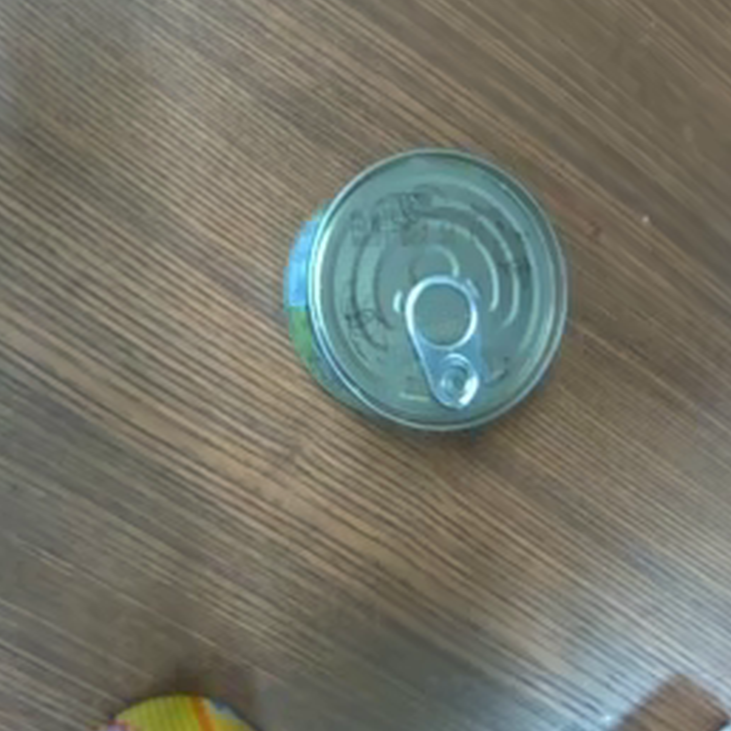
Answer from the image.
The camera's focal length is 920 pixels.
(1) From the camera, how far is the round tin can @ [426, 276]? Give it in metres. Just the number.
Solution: 0.249
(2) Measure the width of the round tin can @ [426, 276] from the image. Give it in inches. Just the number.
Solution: 3.1
